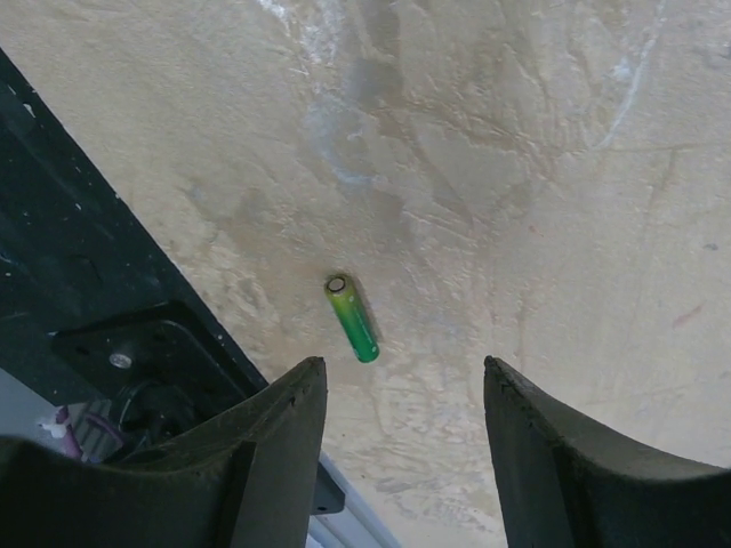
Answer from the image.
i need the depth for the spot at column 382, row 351 Roughly 8.7 in from the viewpoint.
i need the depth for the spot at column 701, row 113 Roughly 5.2 in from the viewpoint.
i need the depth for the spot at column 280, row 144 Roughly 6.1 in from the viewpoint.
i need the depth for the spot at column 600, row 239 Roughly 6.5 in from the viewpoint.
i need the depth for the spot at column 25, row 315 Roughly 8.9 in from the viewpoint.
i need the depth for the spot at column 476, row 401 Roughly 9.5 in from the viewpoint.
